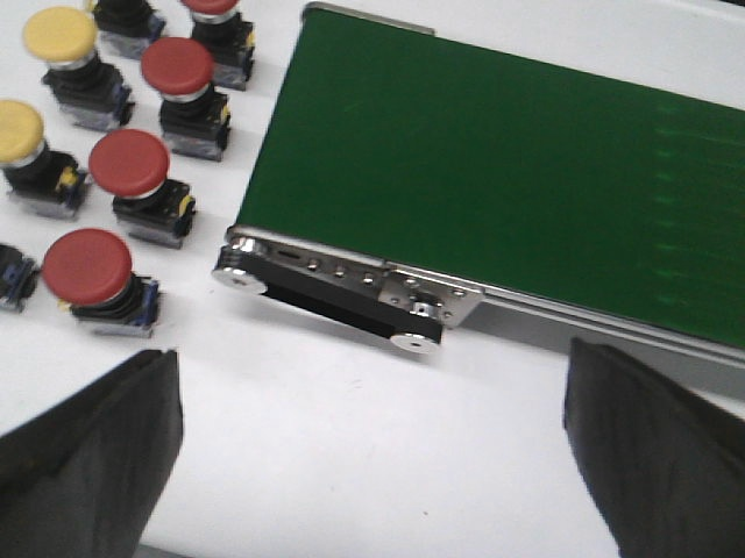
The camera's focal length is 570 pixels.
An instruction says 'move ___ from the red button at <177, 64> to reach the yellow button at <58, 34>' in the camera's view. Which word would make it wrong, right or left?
right
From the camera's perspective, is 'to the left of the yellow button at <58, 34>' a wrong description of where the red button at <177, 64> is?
yes
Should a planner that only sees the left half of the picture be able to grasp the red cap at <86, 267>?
yes
